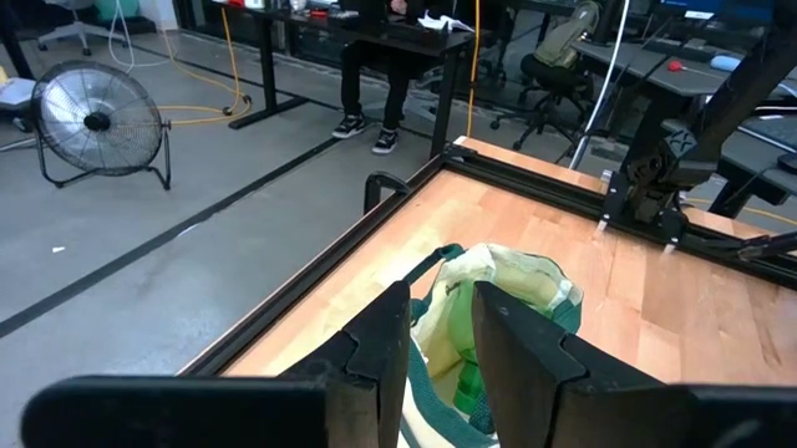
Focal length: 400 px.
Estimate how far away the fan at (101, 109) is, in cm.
197.1
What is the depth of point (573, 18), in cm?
292.2
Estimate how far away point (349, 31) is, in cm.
207.6
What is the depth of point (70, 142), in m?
1.974
